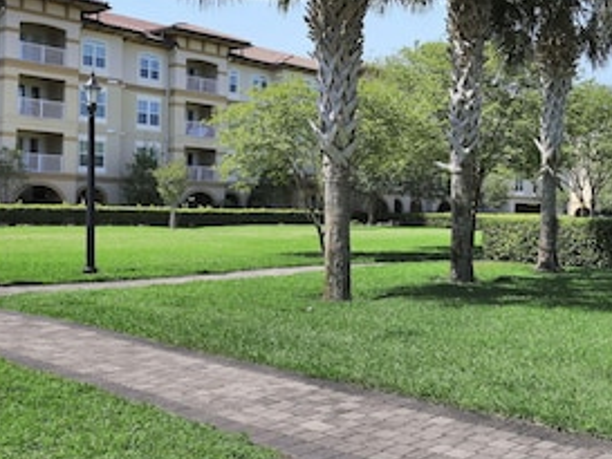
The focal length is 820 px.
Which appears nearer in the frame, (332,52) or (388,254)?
(332,52)

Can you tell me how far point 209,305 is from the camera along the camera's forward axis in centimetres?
1214

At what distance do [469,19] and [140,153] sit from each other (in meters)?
34.9

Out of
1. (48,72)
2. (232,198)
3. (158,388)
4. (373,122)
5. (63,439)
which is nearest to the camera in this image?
(63,439)

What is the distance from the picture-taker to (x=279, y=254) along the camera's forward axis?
75.7ft

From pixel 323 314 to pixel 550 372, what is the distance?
14.2 feet

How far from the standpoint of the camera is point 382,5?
16360 mm

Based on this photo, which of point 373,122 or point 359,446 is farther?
point 373,122

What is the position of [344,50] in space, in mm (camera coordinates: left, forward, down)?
(-611, 12655, -2758)

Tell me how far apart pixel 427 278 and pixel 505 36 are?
19.3 ft

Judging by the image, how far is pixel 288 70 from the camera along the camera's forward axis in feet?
189

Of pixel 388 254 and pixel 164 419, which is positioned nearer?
pixel 164 419

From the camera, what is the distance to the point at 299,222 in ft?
162

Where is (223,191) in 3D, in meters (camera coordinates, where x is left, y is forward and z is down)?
(4.96, 52.76, -2.40)

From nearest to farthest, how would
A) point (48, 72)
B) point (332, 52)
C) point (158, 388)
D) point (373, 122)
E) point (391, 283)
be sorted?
point (158, 388) < point (332, 52) < point (391, 283) < point (373, 122) < point (48, 72)

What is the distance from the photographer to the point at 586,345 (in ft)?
28.1

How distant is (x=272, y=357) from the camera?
8.32 m

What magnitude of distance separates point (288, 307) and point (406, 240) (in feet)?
65.1

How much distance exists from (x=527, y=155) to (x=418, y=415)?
19759 millimetres

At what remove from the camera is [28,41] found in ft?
146

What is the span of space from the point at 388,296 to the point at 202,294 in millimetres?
2929

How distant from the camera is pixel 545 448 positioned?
531 centimetres

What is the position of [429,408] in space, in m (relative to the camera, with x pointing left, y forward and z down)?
(-0.98, 6.41, 1.41)
